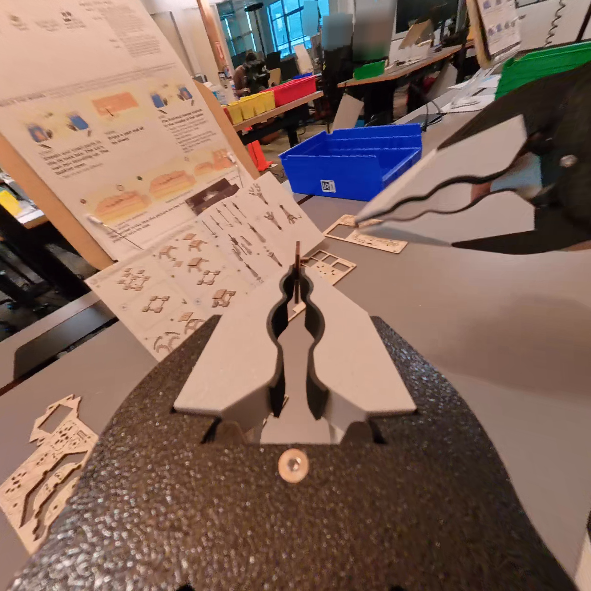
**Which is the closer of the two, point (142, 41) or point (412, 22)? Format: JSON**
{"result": "point (142, 41)"}

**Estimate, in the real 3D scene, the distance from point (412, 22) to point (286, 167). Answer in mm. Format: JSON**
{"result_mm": 5524}

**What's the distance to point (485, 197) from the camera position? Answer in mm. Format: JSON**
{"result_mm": 149}

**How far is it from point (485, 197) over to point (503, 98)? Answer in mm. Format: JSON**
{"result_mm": 51}

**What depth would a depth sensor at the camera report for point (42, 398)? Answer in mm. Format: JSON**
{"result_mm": 363}

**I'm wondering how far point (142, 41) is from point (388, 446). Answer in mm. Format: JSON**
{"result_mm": 636}

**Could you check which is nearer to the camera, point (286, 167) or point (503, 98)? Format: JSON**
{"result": "point (503, 98)"}

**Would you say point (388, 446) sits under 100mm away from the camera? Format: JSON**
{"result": true}

